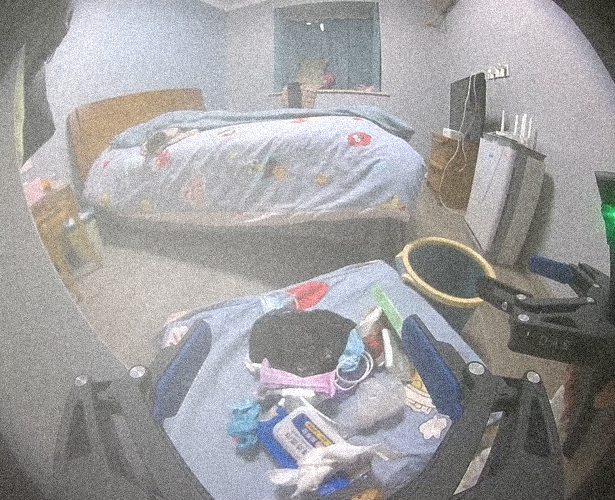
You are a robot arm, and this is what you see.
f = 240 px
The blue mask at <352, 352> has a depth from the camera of 327 millimeters.
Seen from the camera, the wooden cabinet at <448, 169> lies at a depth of 1313 millimeters.
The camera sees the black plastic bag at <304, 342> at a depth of 325 millimeters.
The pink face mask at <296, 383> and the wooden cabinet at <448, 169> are 1590 millimeters apart.
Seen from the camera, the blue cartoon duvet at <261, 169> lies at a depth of 767 millimeters.
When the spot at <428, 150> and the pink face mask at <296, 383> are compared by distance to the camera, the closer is the pink face mask at <296, 383>.
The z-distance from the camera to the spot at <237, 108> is 3001 millimeters.
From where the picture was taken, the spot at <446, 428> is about 226 millimeters away.
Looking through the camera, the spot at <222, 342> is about 374 millimeters away.
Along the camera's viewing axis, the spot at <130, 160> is 984 millimeters out.
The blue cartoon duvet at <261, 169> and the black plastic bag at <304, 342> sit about 626 millimeters from each other.
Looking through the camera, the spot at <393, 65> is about 2162 millimeters away.
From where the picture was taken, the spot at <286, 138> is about 736 millimeters away.
